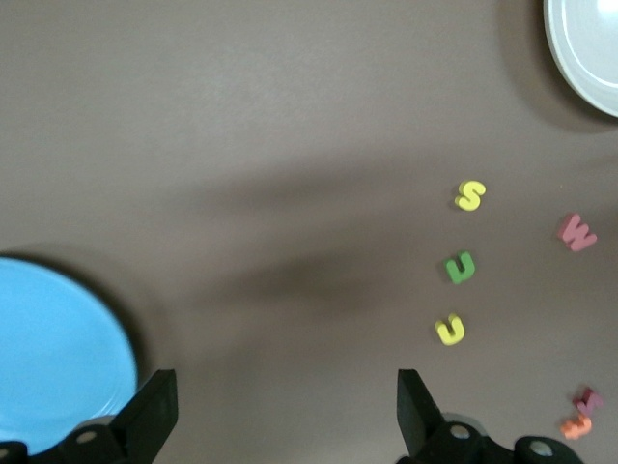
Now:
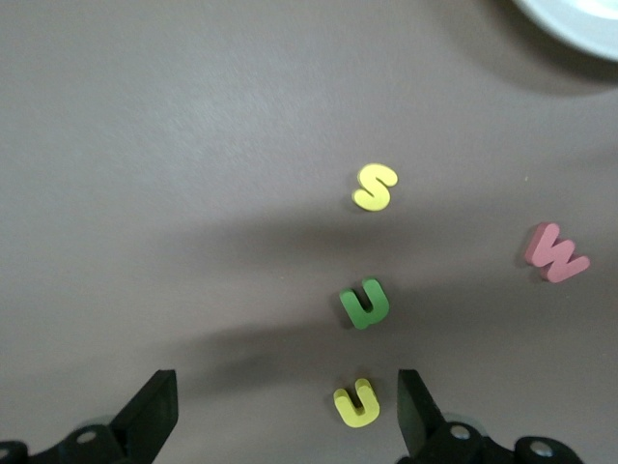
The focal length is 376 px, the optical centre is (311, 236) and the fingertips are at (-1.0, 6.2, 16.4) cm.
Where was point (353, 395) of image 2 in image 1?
[447, 324]
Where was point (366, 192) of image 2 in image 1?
[465, 199]
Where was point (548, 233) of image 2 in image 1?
[574, 220]
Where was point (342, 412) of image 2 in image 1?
[442, 334]
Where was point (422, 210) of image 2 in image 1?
[498, 208]
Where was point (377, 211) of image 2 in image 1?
[471, 210]
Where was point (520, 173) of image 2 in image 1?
[558, 183]
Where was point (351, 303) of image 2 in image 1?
[453, 267]
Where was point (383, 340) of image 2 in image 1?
[468, 290]
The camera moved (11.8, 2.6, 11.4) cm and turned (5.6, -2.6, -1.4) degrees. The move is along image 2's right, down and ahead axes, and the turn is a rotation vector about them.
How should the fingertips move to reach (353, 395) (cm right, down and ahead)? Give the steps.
Match in image 1: (447, 324)
Lens distortion: small
With the camera's turn undone = (447, 324) rotated by (-5.6, 2.6, 1.4) degrees = (468, 370)
Parallax in x = 468 - 353 = 115 px
Pixels from centre = 468 - 311 = 157 px
Depth = (focal length * move right - pixels from centre * move ahead) / parallax = (376 * 11.8 - 157 * 11.4) / 115 = (4436.8 - 1789.8) / 115 = 2647 / 115 = 23.0 cm
Right of the camera = (x - centre x) * depth / focal length = (353 - 311) * 23.0 / 376 = 2.6 cm
Down from the camera = (y - centre y) * depth / focal length = (395 - 236) * 23.0 / 376 = 9.7 cm
From the fingertips = (right, down, depth) - fingertips = (2.6, 9.7, 23.0) - (-1.0, 6.2, 16.4) = (3.6, 3.5, 6.6) cm
Between the fingers? no
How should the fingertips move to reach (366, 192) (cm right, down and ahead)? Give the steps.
Match in image 1: (465, 199)
Lens distortion: small
With the camera's turn undone = (465, 199) rotated by (-5.6, 2.6, 1.4) degrees = (485, 240)
Parallax in x = 485 - 366 = 119 px
Pixels from centre = 485 - 311 = 174 px
Depth = (focal length * move right - pixels from centre * move ahead) / parallax = (376 * 11.8 - 174 * 11.4) / 119 = (4436.8 - 1983.6) / 119 = 2453.2 / 119 = 20.6 cm
Right of the camera = (x - centre x) * depth / focal length = (366 - 311) * 20.6 / 376 = 3.0 cm
Down from the camera = (y - centre y) * depth / focal length = (192 - 236) * 20.6 / 376 = -2.4 cm
From the fingertips = (right, down, depth) - fingertips = (3.0, -2.4, 20.6) - (-1.0, 6.2, 16.4) = (4.0, -8.6, 4.2) cm
Between the fingers? no
